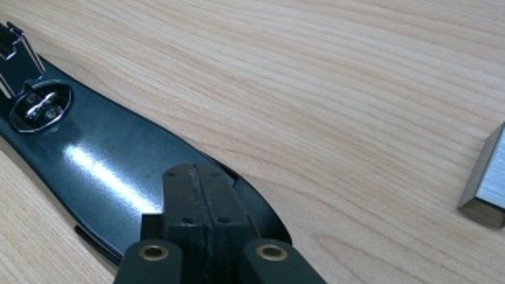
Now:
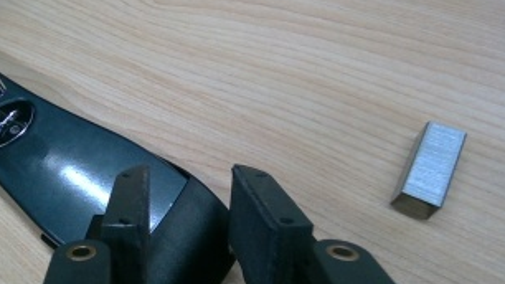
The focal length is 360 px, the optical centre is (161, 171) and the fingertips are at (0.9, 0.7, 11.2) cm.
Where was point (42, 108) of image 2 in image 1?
[80, 92]
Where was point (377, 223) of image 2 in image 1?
[442, 229]
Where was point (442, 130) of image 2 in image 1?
out of view
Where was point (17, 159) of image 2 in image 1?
[53, 145]
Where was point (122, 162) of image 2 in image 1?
[166, 156]
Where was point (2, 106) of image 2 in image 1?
[38, 88]
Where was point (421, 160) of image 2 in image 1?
[498, 163]
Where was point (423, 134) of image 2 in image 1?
[499, 135]
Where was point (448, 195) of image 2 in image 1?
out of view
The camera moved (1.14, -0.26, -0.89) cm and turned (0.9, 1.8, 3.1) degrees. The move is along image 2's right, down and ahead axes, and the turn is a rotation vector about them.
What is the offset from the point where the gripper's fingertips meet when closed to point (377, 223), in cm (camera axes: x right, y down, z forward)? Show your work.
Same point in image 1: (442, 229)
Lens distortion: small
With the camera's turn undone = (442, 229) rotated by (-0.9, -1.8, -3.1) degrees = (428, 219)
Parallax in x = 428 − 377 = 51 px
Pixels from centre = 428 − 161 = 267 px
Depth = (focal length × move right − pixels from centre × move ahead) / parallax = (360 × 1.14 − 267 × (-0.89)) / 51 = (410.4 − (-237.63)) / 51 = 648.03 / 51 = 12.7 cm
Right of the camera = (x − centre x) × depth / focal length = (377 − 161) × 12.7 / 360 = 7.6 cm
Down from the camera = (y − centre y) × depth / focal length = (223 − 171) × 12.7 / 360 = 1.8 cm
From the fingertips = (right, down, depth) − fingertips = (7.6, 1.8, 12.7) − (0.9, 0.7, 11.2) = (6.7, 1.1, 1.5) cm
Is that point where the fingertips would close? no
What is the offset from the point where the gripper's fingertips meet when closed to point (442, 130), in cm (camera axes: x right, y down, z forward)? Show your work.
Same point in image 1: out of view, so can't triangulate
Depth by eye ≈ 13.1 cm
Right of the camera ≈ 10.4 cm
Down from the camera ≈ -1.5 cm
From the fingertips = (right, down, depth) − fingertips = (10.4, -1.5, 13.1) − (0.9, 0.7, 11.2) = (9.5, -2.2, 1.9) cm
Is that point where the fingertips would close? no
